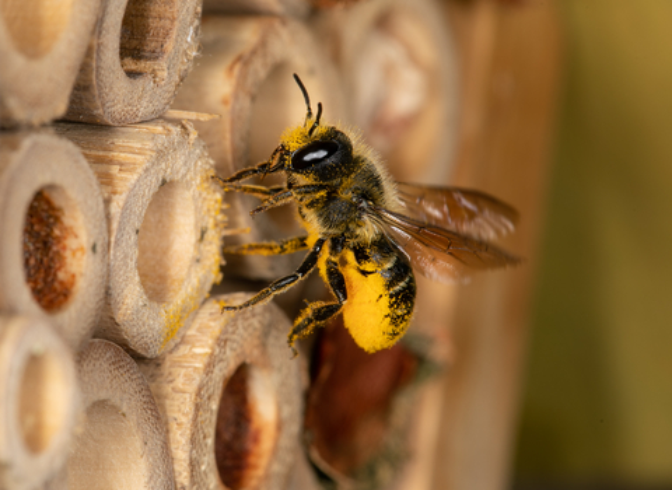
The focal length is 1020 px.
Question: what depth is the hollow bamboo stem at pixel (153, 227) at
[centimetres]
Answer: The hollow bamboo stem at pixel (153, 227) appears at a camera distance of 4.2 centimeters.

